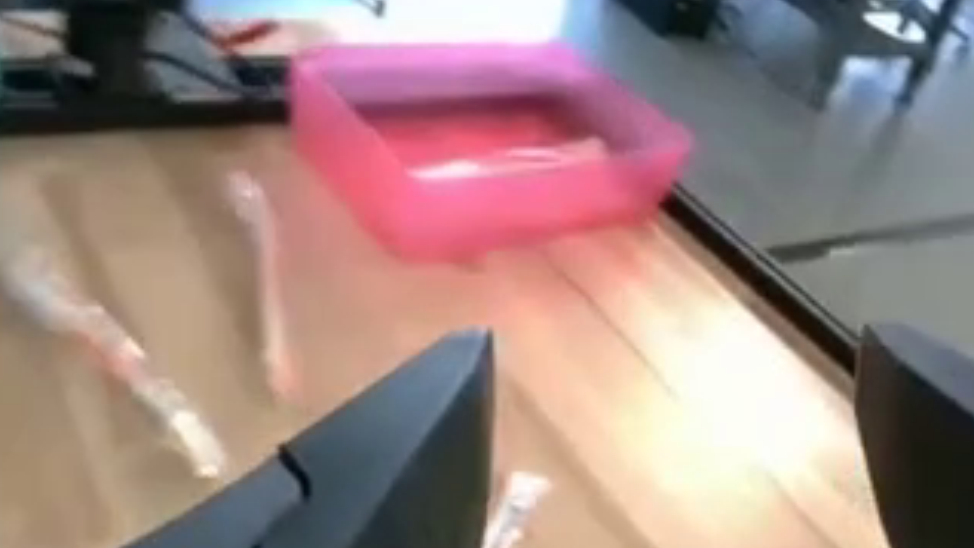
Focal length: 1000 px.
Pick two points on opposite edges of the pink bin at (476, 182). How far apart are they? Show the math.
True size ≈ 27.5 cm
Edge pixels: (304, 153), (687, 153)
Apparent size = 687 − 304 = 383 px
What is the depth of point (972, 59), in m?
4.71
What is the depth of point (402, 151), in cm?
74.8
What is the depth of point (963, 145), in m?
3.71
